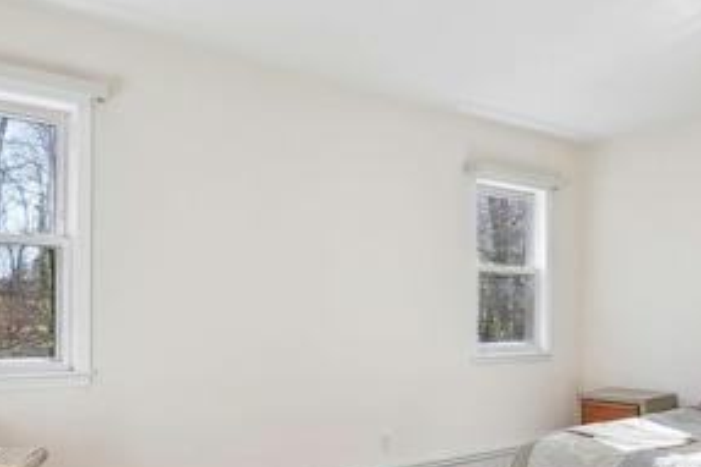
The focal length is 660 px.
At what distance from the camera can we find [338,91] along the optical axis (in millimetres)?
4070

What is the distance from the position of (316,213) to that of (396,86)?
0.92 metres

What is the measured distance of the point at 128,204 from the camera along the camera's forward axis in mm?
3256

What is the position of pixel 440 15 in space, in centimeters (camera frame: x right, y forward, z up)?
(42, 320, 98)

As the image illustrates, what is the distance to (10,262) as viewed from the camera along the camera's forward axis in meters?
3.03

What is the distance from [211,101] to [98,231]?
90cm

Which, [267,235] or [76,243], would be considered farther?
[267,235]

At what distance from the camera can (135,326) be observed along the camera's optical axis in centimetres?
320

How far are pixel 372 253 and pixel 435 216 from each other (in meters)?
0.58

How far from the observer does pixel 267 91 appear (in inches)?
149

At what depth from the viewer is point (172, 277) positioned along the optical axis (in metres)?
3.34

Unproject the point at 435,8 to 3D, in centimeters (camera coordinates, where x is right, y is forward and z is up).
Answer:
(39, 313, 99)

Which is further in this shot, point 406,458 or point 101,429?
point 406,458

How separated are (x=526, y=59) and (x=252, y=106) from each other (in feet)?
4.88

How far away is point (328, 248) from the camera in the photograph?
3890mm

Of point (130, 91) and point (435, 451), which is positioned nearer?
point (130, 91)

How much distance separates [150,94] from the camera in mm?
3404

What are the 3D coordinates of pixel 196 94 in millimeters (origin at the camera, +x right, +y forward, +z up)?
(-774, 3546, 683)

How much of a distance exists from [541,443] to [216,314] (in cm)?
174

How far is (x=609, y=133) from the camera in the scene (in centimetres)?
502

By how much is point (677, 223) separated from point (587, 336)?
42.8 inches
